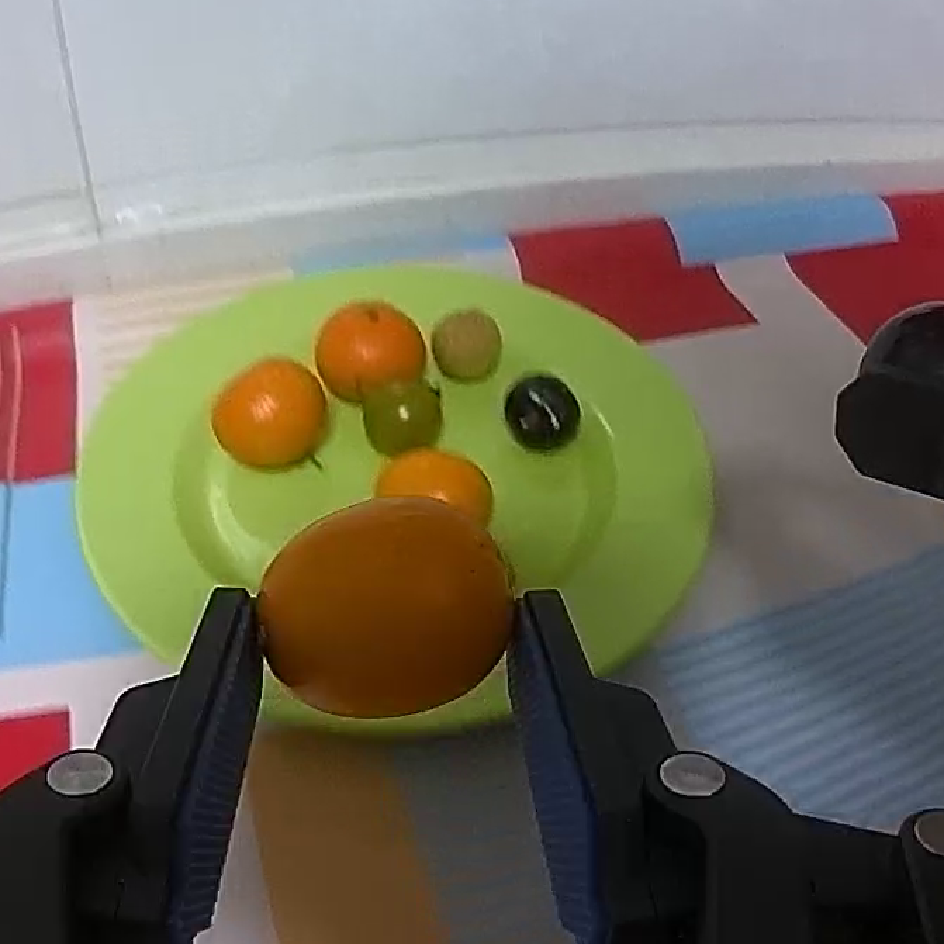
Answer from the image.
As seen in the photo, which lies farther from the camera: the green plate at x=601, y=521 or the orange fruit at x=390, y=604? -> green plate
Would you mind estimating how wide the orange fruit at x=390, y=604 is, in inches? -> 1.3
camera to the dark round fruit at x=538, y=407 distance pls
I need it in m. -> 0.296
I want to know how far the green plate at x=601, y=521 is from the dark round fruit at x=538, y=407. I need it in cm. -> 4.6
